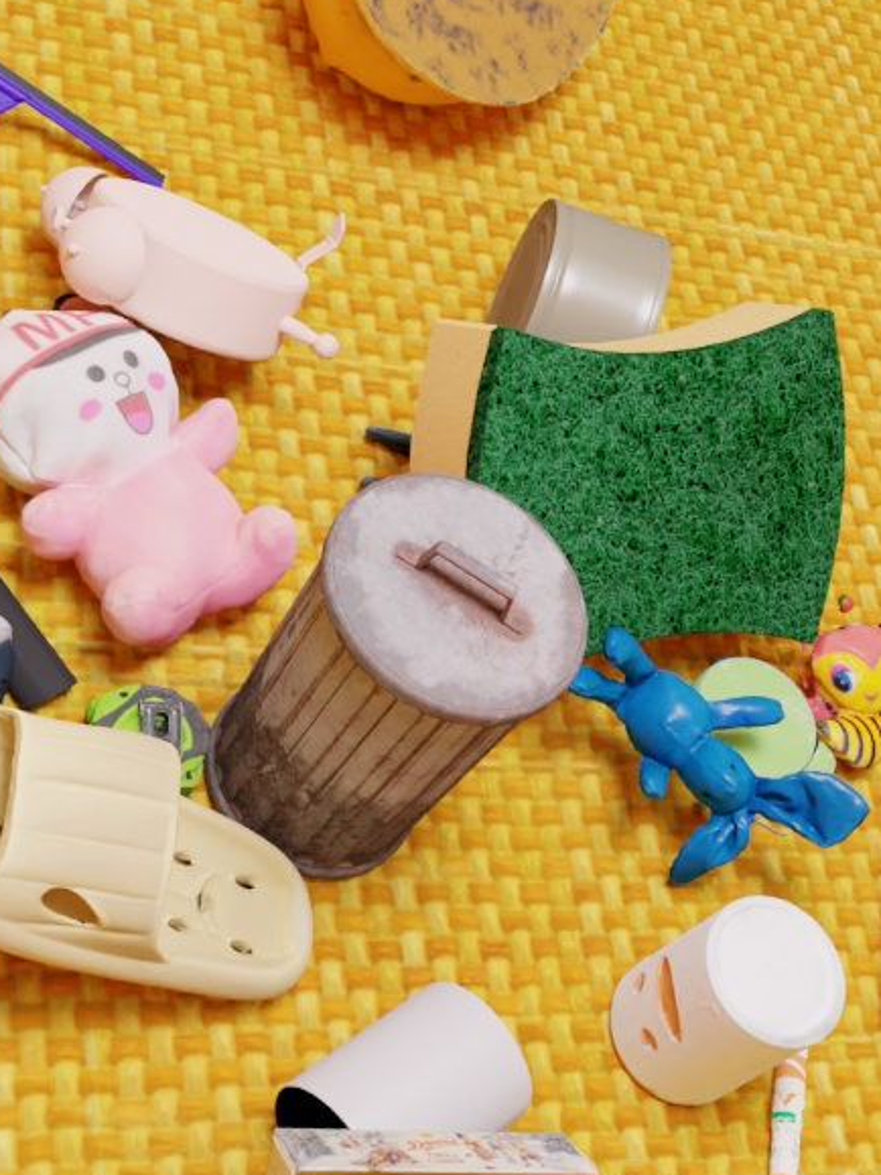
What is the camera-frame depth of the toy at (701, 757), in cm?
102.2
